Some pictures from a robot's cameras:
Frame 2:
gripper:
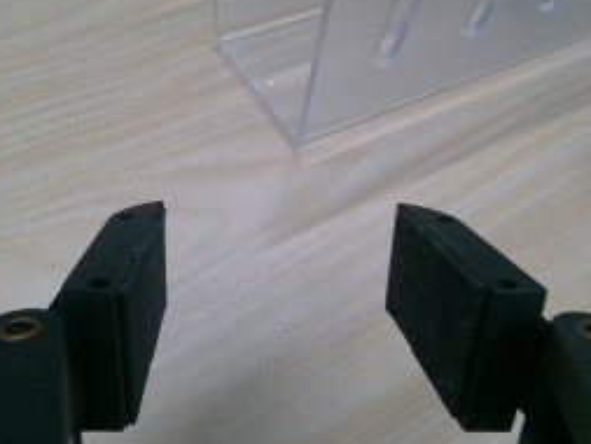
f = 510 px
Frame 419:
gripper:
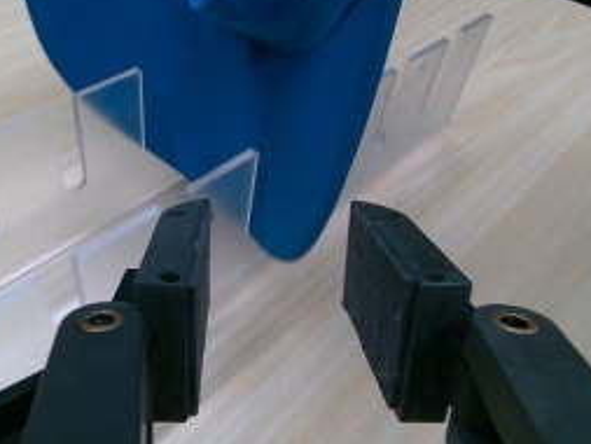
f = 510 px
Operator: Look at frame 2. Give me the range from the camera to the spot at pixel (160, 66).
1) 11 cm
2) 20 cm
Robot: 2
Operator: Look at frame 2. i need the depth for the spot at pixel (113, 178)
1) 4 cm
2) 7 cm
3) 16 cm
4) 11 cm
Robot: 3
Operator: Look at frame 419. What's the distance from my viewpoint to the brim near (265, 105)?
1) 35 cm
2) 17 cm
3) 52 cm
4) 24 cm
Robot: 2
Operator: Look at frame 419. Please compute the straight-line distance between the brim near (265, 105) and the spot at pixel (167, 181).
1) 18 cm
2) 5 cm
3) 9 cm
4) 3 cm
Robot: 3
